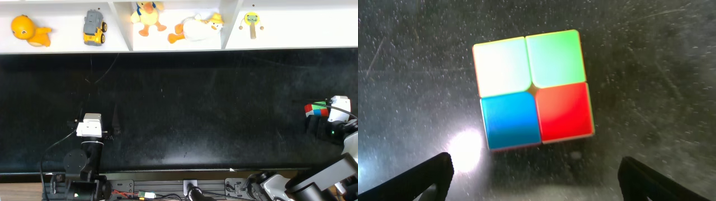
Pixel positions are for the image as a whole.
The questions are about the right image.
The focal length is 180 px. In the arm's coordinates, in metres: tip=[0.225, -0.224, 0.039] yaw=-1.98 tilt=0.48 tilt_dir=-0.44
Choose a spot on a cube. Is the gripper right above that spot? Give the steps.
Cube: pixel (532, 91)
Where the gripper would land: (536, 144)
Offset right in the picture ≈ -0.003 m
Offset up in the picture ≈ 0.036 m
Picture right, in the arm's axes = (cos(yaw), sin(yaw)) = (cos(-1.98), sin(-1.98)) = (-0.398, -0.917)
Picture up, in the arm's axes = (-sin(yaw), cos(yaw)) = (0.917, -0.398)
Move = offset right × picture right + offset up × picture up = -0.003 × (-0.398, -0.917) + 0.036 × (0.917, -0.398) = (0.034, -0.012) m
Goal = tip + move = (0.225, -0.224) + (0.034, -0.012) = (0.259, -0.236) m
Distance to move = √(0.034² + (-0.012)²) = 0.036 m
Lined up (within 0.02 m)? 0.036 ≥ 0.02, so no
